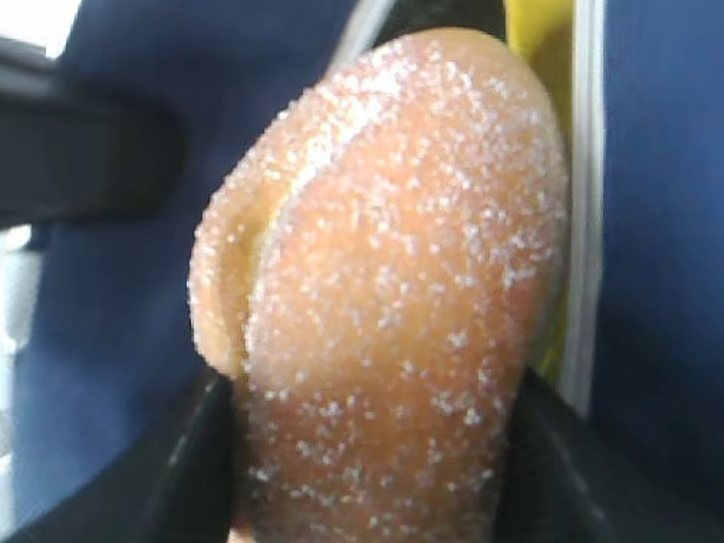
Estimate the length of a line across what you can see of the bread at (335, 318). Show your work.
Real span ≈ 5.2 cm
Opposite edges: (189, 280), (525, 368)
Apparent span = sqrt((525 - 189)^2 + (368 - 280)^2) = 347 px
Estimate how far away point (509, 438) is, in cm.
10.2
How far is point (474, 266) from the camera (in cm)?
9.5
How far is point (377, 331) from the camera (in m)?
0.093
